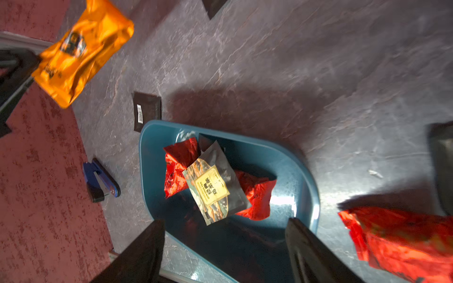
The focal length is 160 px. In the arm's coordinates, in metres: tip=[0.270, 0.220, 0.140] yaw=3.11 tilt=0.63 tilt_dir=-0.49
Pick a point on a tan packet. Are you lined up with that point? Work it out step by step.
Tan packet: at (211, 188)
Spot straight below the gripper: (281, 163)
Offset right in the image ≈ -0.068 m
Offset up in the image ≈ -0.028 m
Image right, in the arm's axes = (cos(yaw), sin(yaw)) = (cos(3.11), sin(3.11)) = (-1.000, 0.032)
Image up, in the arm's axes = (-sin(yaw), cos(yaw)) = (-0.032, -1.000)
Move = offset right × image right + offset up × image up = -0.068 × (-1.000, 0.032) + (-0.028) × (-0.032, -1.000) = (0.069, 0.026) m
Target = tip + move = (0.270, 0.220) + (0.069, 0.026) = (0.339, 0.246) m
Distance to move = √(0.069² + 0.026²) = 0.074 m
Lined up (within 0.02 m)? 0.074 ≥ 0.02, so no
